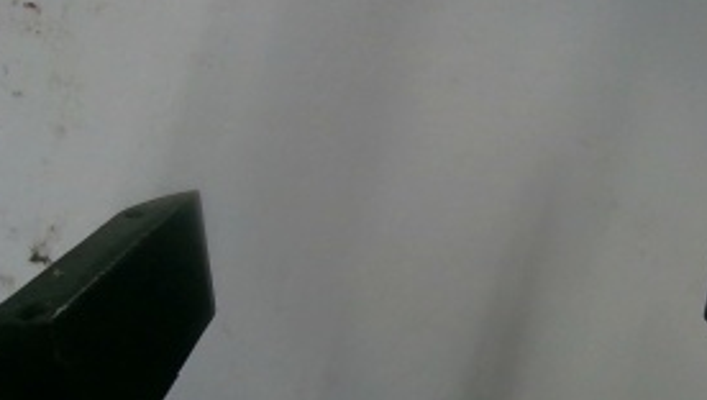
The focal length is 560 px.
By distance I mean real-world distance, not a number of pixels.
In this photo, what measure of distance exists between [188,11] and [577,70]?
12.0cm

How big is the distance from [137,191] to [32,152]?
3.6 centimetres

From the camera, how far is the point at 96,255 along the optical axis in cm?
7.8

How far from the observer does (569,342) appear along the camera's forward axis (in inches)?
6.21

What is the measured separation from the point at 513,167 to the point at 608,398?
0.073 meters

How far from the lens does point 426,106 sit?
0.164 meters

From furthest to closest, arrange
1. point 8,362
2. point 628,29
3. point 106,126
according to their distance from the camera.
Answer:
point 106,126, point 628,29, point 8,362

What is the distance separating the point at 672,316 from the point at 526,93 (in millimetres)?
78

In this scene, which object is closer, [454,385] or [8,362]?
[8,362]

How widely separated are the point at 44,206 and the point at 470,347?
0.450 feet

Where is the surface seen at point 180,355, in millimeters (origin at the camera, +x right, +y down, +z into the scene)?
(-28, 25, 92)

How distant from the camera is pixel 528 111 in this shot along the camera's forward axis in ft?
0.526

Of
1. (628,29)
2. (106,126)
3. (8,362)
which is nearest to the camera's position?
(8,362)

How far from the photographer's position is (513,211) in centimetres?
16.0

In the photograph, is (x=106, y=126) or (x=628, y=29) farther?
(x=106, y=126)

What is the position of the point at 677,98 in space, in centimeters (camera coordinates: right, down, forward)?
(9.5, -3.0, 15.5)

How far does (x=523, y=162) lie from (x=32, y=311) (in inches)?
5.11

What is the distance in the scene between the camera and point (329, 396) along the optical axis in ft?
0.546

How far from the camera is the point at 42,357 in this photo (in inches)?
2.56

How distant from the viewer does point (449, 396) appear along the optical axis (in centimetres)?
16.2

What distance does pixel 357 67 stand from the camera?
0.167m

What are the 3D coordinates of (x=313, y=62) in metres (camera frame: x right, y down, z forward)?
(-0.012, -0.042, 0.169)
